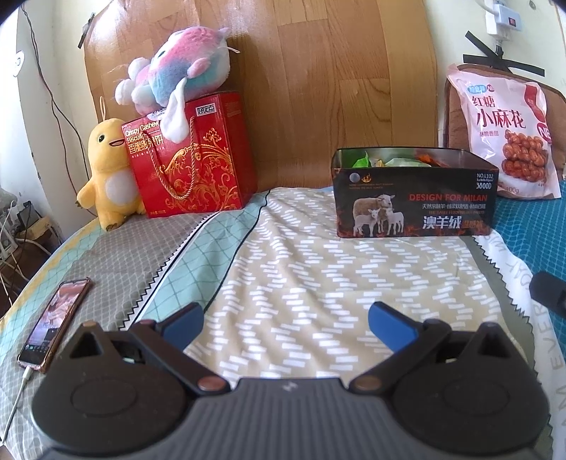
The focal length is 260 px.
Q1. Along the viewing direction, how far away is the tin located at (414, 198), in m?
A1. Roughly 0.263 metres.

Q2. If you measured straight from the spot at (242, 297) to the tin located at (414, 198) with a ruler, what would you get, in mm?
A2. They're about 208 millimetres apart.

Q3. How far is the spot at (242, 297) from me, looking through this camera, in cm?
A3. Maybe 24.6 centimetres.

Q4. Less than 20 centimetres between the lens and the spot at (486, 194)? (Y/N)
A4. N

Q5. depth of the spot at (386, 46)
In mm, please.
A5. Close to 328 millimetres.

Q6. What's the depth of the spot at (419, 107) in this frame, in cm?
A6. The camera is 38.5 centimetres from the spot at (419, 107).

